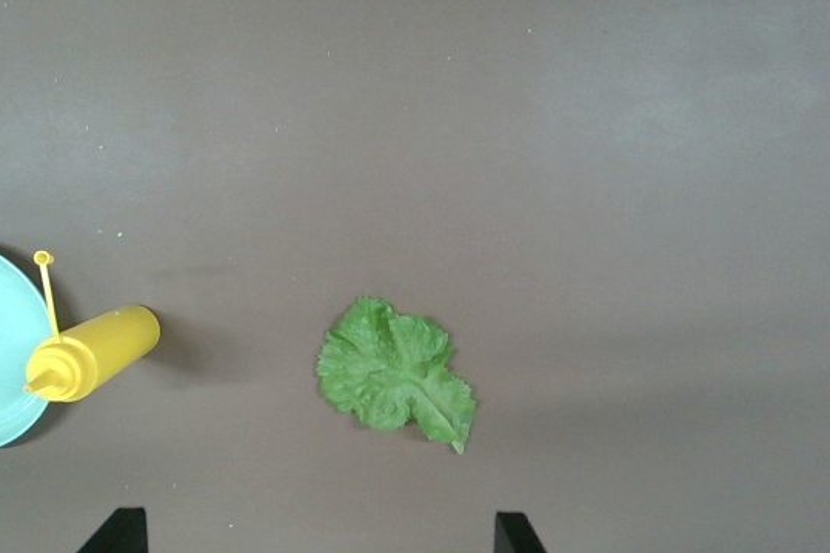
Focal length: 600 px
If the gripper were lined up over the yellow squeeze bottle at (82, 356) but meant to reach the lettuce leaf, which way should it shift in the image, right or left?
Right.

If the box drawn around the lettuce leaf is expanded until it covers the yellow squeeze bottle at (82, 356) too, which vertical edge of the box stays where it was, the left or right one?
Right.

